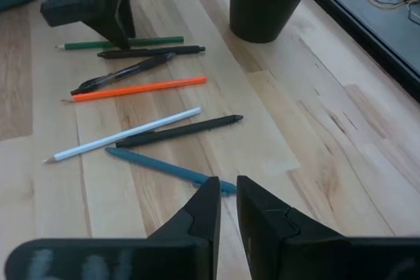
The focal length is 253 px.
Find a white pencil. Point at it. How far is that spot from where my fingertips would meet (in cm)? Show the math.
Where the fingertips would meet: pixel (228, 184), depth ≈ 10.9 cm
White pencil: pixel (121, 135), depth ≈ 26.9 cm
Forward = object depth - fingertip depth = 26.9 - 10.9 = 16.0 cm
Right of the fingertips ≈ -9.8 cm
Down from the fingertips ≈ -2.5 cm
Distance = √(forward² + right² + down²) = √(16.0² + (-9.8)² + (-2.5)²) = 18.9 cm
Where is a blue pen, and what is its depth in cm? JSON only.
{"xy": [160, 166], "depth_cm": 25.3}
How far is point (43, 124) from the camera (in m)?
0.270
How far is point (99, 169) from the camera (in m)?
0.250
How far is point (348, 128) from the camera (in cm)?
31.8
